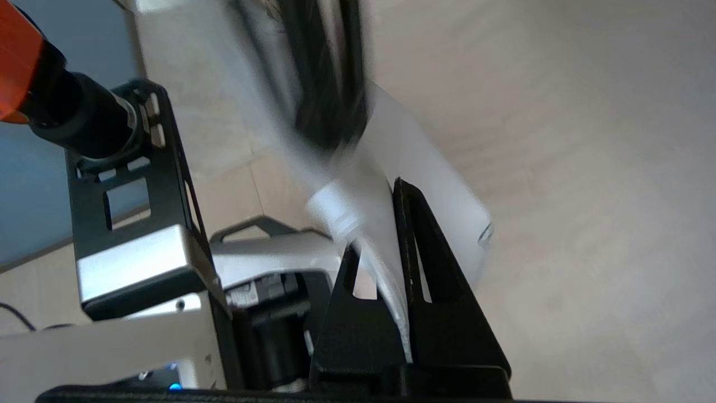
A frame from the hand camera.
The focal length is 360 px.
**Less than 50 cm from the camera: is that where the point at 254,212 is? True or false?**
False

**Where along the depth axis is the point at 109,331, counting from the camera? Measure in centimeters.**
27.5 cm

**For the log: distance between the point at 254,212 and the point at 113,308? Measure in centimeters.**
68.9 cm

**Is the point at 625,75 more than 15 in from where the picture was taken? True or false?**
False

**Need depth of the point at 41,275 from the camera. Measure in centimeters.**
122.3 cm

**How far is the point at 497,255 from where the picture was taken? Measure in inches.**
8.1 in

